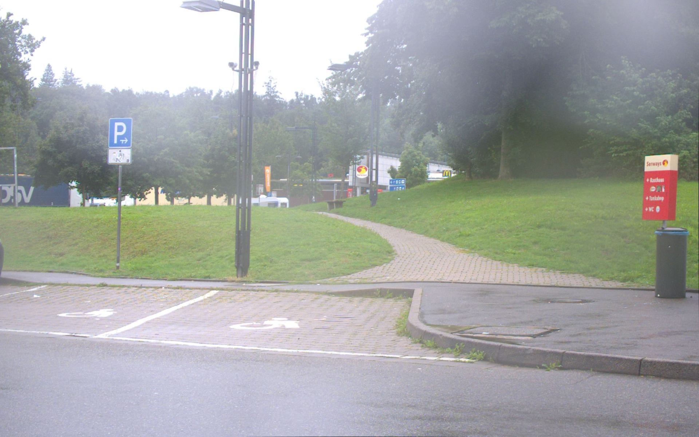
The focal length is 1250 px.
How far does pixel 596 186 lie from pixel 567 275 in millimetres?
19288

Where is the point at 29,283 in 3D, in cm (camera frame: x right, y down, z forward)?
(-599, 130, 2352)

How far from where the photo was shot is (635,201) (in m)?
33.3

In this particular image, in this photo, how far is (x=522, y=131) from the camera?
4593 cm

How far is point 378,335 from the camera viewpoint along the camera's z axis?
1447 cm

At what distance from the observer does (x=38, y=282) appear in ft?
76.9

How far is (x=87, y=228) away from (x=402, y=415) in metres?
22.8

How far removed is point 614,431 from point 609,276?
1303 centimetres

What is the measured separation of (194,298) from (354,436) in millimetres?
11783

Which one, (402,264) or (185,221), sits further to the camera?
(185,221)

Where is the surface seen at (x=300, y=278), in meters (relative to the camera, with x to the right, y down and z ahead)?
(-0.84, 1.17, 22.63)

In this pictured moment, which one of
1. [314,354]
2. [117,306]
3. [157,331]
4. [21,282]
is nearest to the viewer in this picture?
[314,354]

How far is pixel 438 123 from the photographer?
1937 inches

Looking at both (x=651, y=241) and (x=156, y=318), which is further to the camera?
(x=651, y=241)

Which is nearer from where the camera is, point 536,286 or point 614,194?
point 536,286

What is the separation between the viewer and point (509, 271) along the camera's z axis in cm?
2242

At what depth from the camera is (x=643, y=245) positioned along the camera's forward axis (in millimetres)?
27767

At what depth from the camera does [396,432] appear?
8.34 meters

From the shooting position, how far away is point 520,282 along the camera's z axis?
66.1 ft

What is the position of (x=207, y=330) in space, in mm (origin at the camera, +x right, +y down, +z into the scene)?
(-1736, 1440, 15521)

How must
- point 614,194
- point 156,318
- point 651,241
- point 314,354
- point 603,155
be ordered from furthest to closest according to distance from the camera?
point 603,155, point 614,194, point 651,241, point 156,318, point 314,354

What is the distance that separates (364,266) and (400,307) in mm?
6078

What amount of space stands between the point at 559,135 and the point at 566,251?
2362 centimetres
